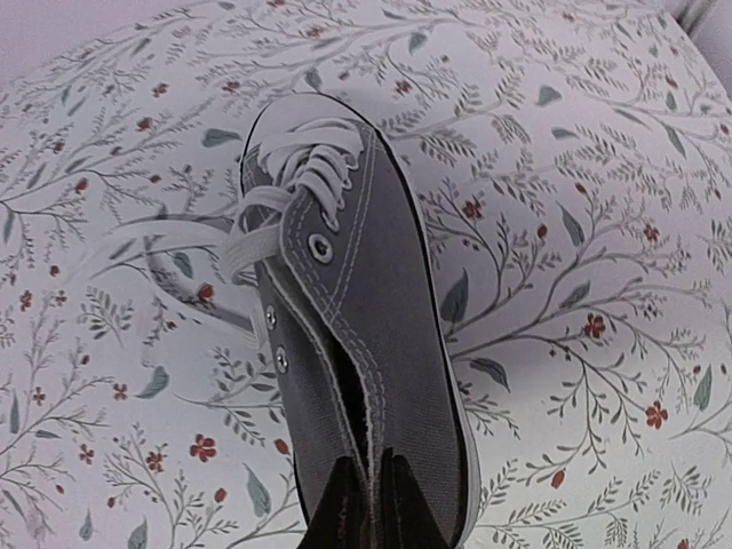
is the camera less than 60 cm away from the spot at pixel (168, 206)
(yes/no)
yes
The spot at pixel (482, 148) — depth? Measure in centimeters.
25.2 cm
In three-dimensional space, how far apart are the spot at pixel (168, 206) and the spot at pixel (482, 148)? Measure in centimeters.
22.2 cm
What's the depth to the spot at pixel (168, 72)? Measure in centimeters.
29.4 cm
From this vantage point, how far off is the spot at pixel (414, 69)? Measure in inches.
11.0 in
